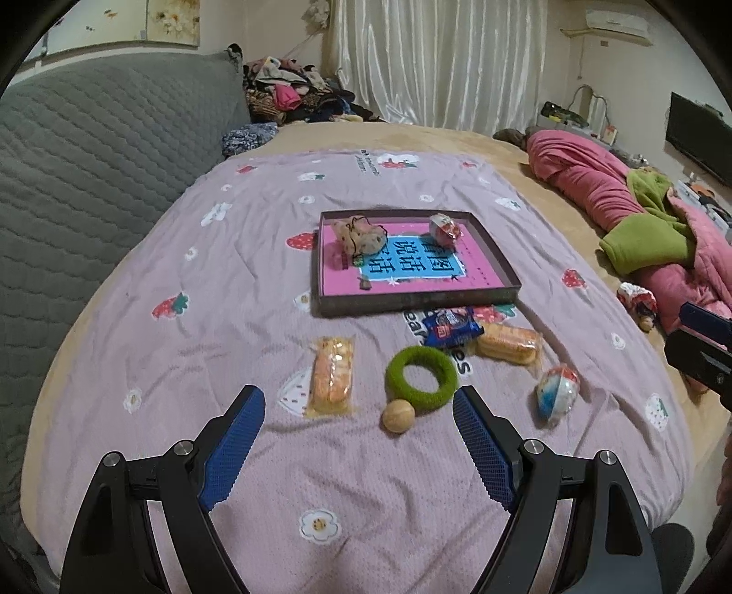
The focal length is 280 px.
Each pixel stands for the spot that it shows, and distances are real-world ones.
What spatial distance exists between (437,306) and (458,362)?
9.8 cm

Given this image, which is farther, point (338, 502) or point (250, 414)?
point (338, 502)

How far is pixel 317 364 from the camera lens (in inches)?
11.40

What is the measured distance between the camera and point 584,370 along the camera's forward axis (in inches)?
11.54

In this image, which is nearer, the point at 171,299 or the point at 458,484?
the point at 458,484

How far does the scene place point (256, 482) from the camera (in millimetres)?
213

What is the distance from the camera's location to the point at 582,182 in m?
0.647

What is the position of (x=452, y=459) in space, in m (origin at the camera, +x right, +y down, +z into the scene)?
(0.087, 0.139, 0.234)

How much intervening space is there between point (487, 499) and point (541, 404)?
0.388 feet

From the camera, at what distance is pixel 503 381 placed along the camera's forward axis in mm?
294

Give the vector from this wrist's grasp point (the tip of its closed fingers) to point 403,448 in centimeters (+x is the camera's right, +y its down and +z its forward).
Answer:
(4.0, 9.5, 11.6)

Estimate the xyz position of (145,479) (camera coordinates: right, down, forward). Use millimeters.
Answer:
(-65, 50, 55)

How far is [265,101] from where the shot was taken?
4.251 feet

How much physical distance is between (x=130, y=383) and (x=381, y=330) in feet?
1.112

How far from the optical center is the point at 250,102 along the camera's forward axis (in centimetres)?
128.2

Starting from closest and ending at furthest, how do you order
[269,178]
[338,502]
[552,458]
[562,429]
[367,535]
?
[552,458] → [367,535] → [338,502] → [562,429] → [269,178]

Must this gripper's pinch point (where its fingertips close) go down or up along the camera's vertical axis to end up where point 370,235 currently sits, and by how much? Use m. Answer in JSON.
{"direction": "up", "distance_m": 0.160}

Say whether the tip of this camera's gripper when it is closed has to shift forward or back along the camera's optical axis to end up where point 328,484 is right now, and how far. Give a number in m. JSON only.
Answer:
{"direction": "forward", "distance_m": 0.089}

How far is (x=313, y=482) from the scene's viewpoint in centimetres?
22.0

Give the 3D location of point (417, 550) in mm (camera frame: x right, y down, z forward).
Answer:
(47, 202, 174)

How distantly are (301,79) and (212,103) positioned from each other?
0.883 meters

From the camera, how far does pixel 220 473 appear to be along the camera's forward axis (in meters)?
0.068

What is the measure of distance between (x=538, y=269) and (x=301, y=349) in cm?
43.8

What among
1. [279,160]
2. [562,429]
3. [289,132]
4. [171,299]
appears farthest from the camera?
[289,132]

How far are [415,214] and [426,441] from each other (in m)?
0.424

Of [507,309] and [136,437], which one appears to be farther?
[507,309]

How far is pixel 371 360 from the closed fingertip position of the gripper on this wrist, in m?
0.196
